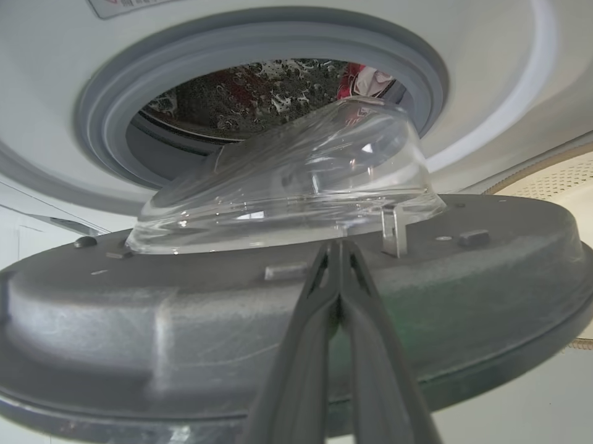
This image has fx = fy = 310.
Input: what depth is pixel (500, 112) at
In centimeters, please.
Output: 24.7 cm
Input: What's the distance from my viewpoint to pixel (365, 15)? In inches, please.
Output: 6.4 in
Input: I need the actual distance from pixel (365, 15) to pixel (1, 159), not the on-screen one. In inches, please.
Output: 11.3 in
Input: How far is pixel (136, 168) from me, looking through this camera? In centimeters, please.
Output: 30.3 cm
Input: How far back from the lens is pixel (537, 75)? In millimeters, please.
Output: 196 mm
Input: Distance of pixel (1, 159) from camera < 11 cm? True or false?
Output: false
